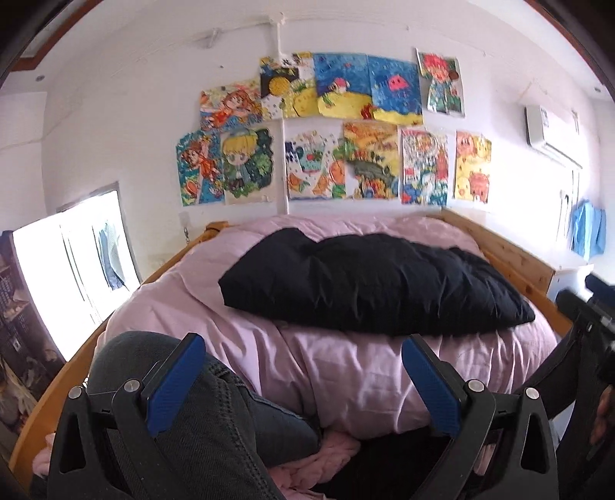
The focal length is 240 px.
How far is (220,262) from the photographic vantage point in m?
0.581

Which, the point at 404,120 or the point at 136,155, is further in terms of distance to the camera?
the point at 136,155

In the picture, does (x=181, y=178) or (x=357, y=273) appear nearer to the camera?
(x=357, y=273)

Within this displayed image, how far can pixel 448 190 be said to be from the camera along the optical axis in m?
0.999

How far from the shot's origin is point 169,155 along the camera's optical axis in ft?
3.238

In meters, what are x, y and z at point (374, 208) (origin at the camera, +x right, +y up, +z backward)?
(0.339, 0.269, -1.073)

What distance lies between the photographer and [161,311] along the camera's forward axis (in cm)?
34.6

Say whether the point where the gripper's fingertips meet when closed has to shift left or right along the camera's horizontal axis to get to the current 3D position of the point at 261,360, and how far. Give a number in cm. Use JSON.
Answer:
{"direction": "left", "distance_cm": 5.9}

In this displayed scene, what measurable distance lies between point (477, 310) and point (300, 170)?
0.920 meters

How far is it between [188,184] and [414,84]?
4.006ft

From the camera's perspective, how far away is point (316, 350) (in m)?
0.318

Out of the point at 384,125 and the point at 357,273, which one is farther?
the point at 384,125

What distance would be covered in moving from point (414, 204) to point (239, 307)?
1.030m

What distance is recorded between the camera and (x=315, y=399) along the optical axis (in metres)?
0.308

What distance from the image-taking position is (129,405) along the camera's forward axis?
0.053 metres

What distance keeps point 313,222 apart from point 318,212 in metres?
0.192

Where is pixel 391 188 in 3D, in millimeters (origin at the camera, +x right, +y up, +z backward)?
(419, 362, -1026)

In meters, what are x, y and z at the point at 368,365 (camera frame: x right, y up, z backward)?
(0.092, -0.139, -0.302)

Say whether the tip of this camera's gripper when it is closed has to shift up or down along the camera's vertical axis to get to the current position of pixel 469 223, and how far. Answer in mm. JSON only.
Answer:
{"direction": "up", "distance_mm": 204}

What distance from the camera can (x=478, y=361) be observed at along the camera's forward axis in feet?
0.959

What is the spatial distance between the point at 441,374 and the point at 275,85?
1.134m

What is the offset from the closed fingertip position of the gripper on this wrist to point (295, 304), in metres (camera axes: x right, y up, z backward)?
(-0.010, -0.016, -0.180)

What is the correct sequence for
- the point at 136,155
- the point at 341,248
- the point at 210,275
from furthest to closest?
1. the point at 136,155
2. the point at 210,275
3. the point at 341,248

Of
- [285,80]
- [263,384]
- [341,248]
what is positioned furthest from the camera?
[285,80]

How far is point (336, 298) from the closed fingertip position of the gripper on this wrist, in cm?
18.3

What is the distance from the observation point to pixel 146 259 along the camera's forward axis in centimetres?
126.9

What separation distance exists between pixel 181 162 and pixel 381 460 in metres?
1.337
